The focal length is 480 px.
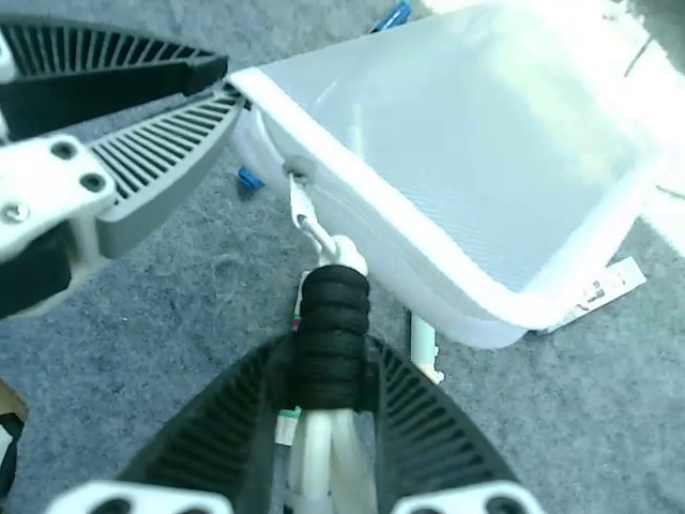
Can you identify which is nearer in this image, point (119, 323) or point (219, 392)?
point (219, 392)

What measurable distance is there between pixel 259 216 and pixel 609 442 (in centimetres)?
21.2

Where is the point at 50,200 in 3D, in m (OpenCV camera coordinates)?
(-0.061, -0.011, 0.097)

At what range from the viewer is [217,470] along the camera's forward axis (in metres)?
0.082

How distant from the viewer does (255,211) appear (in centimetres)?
25.5

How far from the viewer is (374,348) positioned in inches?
4.77

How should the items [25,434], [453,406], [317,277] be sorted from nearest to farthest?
1. [453,406]
2. [317,277]
3. [25,434]

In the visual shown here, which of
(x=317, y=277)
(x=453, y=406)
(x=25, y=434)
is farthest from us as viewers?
(x=25, y=434)

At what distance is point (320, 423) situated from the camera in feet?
0.361

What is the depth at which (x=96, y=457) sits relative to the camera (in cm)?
22.4

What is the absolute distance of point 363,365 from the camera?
11.7cm

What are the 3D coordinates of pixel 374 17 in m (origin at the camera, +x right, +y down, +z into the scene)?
(0.011, -0.141, 0.284)

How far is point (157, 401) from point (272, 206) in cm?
11.1

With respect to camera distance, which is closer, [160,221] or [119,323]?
[160,221]

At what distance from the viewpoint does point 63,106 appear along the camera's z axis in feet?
0.433

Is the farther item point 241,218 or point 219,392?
point 241,218

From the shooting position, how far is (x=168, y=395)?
9.13 inches

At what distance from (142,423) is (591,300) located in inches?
8.90

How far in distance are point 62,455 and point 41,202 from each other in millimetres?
179

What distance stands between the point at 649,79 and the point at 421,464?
29.9 centimetres

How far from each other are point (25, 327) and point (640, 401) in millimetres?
309

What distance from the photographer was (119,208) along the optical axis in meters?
0.109

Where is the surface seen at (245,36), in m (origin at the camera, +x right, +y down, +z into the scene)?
(-0.063, -0.126, 0.276)
